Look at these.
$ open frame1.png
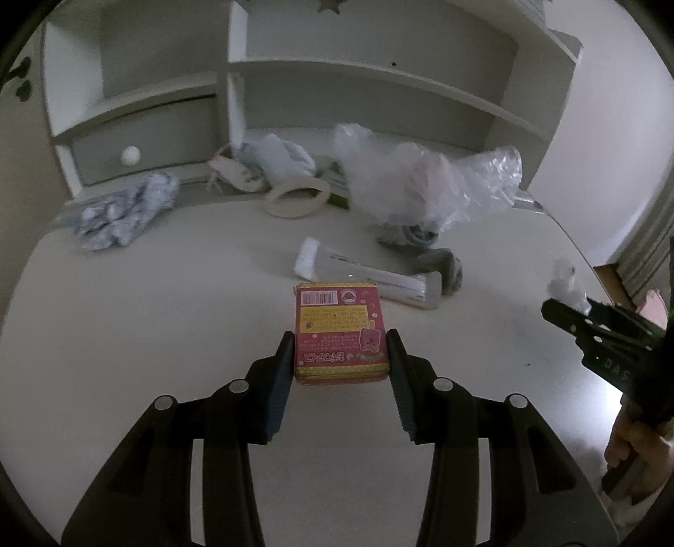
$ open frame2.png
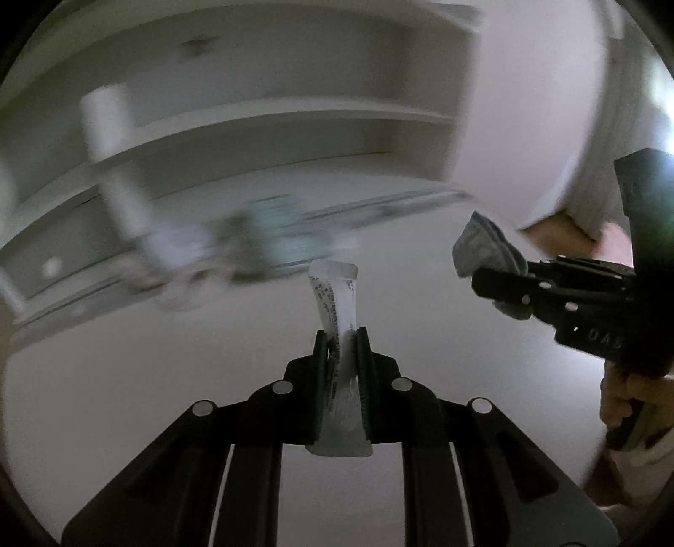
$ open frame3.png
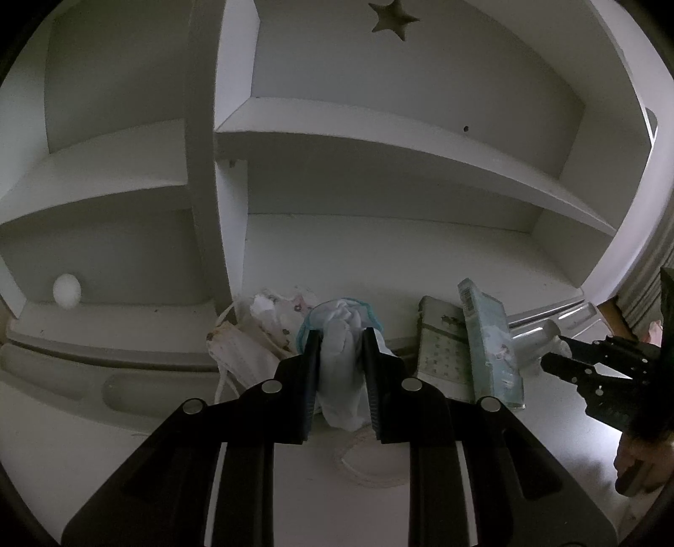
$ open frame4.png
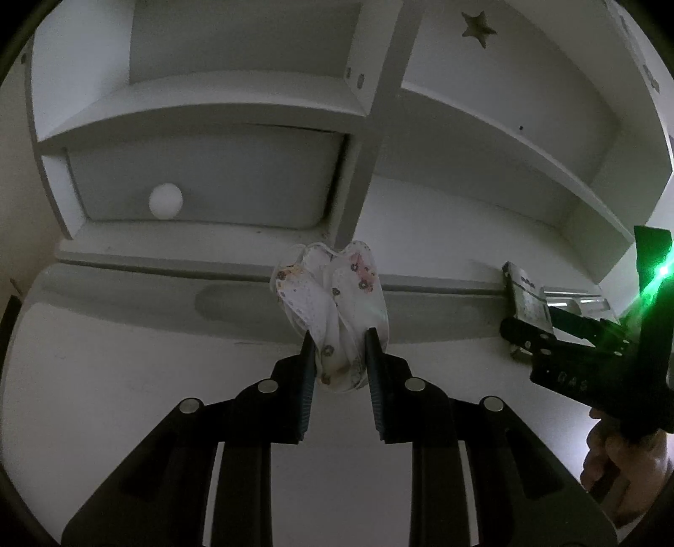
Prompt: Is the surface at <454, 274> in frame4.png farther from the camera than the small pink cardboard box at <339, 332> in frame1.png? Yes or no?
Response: Yes

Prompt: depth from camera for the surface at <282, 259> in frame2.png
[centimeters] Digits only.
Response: 21.9

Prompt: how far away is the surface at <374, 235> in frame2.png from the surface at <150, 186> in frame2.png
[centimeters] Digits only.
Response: 31.6

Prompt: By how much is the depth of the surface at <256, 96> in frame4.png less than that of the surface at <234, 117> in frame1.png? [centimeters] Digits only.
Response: 9.1

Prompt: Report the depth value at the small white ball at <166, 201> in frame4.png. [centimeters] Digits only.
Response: 15.1

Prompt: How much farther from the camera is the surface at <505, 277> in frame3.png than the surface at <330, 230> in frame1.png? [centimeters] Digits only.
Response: 5.2

